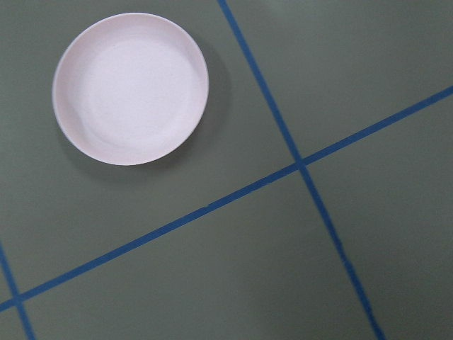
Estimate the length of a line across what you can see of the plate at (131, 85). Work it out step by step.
Real size ≈ 19.6 cm
Opposite edges: (52, 88), (208, 88)
Size in the image = 208 − 52 = 156 px
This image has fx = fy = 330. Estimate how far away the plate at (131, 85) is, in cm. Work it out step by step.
Depth = focal length × real size ÷ size in the image = 330 × 19.6 ÷ 156 = 41.5 cm
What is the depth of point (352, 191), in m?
0.432
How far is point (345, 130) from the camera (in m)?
0.439
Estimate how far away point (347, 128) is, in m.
0.439
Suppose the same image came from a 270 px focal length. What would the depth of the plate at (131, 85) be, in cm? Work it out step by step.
Depth = focal length × real size ÷ size in the image = 270 × 19.6 ÷ 156 = 33.9 cm
